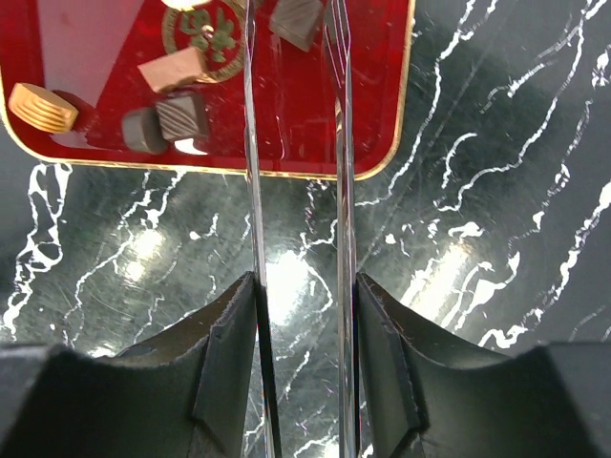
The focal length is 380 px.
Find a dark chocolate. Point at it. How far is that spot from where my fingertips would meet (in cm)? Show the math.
Where the fingertips would meet: pixel (304, 281), depth ≈ 14.9 cm
Dark chocolate: pixel (143, 135), depth ≈ 21.7 cm
Ahead = object depth - fingertip depth = 21.7 - 14.9 = 6.8 cm
Right of the fingertips ≈ -9.5 cm
Down from the fingertips ≈ -7.6 cm
Total distance = √(ahead² + right² + down²) = √(6.8² + (-9.5)² + (-7.6)²) = 13.9 cm
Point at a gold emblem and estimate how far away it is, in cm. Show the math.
Pixel: (211, 28)
Edges: (163, 41), (242, 41)
Apparent size = 242 - 163 = 79 px
Real size ≈ 4.9 cm
Depth = focal length · real size / apparent size = 380 · 4.9 / 79 = 23.6 cm
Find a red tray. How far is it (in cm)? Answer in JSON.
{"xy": [77, 48], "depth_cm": 22.9}
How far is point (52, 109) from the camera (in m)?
0.216
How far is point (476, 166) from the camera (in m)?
0.247
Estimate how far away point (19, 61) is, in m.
0.224
